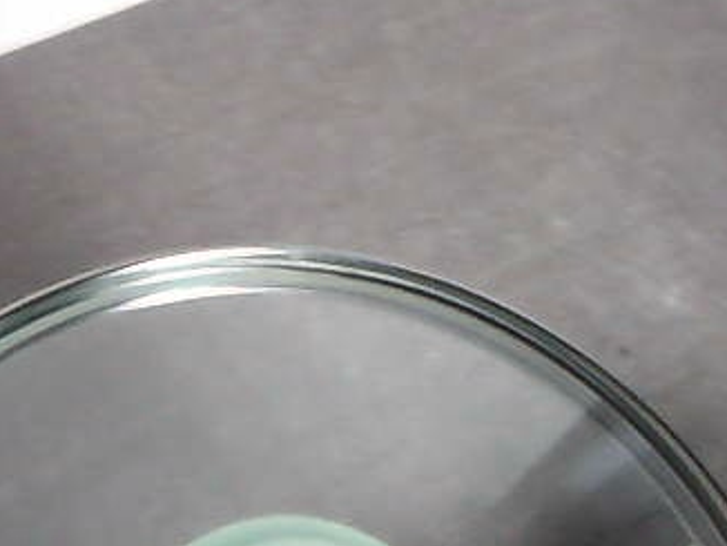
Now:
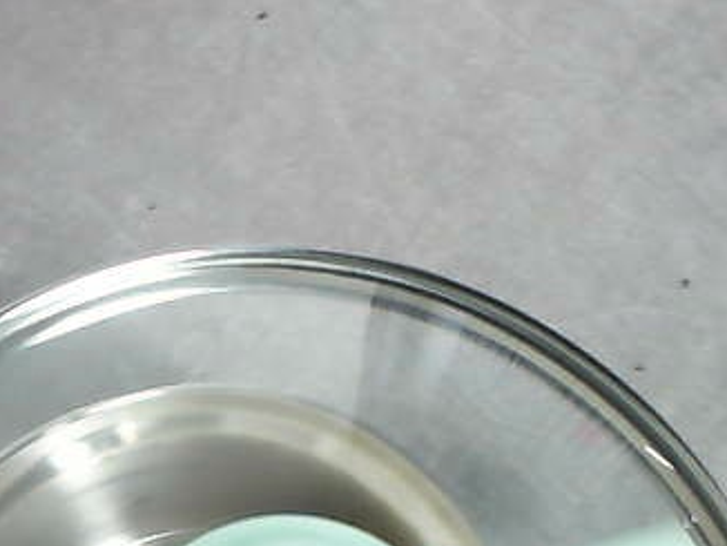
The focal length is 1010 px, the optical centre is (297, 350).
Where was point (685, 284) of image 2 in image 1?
out of view
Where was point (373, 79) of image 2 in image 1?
out of view
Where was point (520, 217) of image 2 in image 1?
out of view
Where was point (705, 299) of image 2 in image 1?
out of view
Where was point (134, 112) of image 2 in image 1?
out of view
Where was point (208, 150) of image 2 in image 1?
out of view
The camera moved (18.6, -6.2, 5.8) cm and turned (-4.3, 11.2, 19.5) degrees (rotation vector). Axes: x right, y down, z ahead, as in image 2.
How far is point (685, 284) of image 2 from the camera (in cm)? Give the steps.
In image 1: out of view, so can't triangulate
Depth by eye ≈ 46.6 cm
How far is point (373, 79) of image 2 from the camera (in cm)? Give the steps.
In image 1: out of view, so can't triangulate
Depth by eye ≈ 49.6 cm
